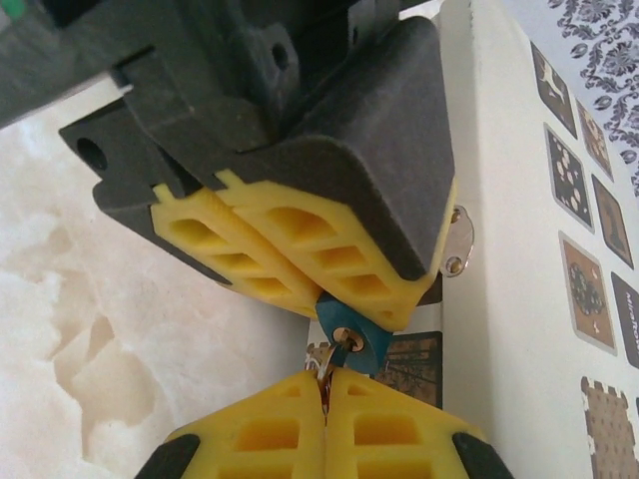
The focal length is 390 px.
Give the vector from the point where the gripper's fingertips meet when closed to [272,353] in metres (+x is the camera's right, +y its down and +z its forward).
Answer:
(-0.022, 0.013, 0.079)

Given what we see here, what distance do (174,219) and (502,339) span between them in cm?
8.7

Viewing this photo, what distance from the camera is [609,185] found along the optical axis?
20.2 cm

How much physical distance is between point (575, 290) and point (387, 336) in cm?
8.6

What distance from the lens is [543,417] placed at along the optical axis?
0.106 meters

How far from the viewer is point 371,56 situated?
6.6cm

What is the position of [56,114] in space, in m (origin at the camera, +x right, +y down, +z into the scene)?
(-0.103, -0.051, 0.152)

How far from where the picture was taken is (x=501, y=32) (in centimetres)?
15.8

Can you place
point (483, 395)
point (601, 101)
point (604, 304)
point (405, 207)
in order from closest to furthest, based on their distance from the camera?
point (405, 207) → point (483, 395) → point (604, 304) → point (601, 101)

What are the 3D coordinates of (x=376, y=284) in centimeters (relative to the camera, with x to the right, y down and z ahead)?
(1.2, 0.8, 8.1)

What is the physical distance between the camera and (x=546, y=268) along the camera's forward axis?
0.130 meters

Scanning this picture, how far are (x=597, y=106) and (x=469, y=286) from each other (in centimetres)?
40.6

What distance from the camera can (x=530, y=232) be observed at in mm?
130

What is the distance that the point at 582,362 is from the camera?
0.424 ft

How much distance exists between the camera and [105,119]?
0.189 feet

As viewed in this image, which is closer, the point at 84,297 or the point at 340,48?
the point at 340,48

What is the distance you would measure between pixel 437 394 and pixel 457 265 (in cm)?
3.6

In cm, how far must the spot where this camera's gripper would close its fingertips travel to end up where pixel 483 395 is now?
4.0

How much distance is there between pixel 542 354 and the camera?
114 millimetres

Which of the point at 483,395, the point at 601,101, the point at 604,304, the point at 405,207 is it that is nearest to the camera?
the point at 405,207

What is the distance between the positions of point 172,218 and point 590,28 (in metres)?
0.484

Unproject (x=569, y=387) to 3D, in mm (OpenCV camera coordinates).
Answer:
(77, 44, 119)

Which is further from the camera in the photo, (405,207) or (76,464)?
(76,464)

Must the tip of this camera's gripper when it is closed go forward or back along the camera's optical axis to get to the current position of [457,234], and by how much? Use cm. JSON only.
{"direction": "forward", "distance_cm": 2.2}

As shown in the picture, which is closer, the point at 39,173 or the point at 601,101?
the point at 39,173

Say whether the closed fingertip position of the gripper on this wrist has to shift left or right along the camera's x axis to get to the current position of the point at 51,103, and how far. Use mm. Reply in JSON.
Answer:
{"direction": "left", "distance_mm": 39}

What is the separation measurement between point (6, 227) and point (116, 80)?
12.2cm
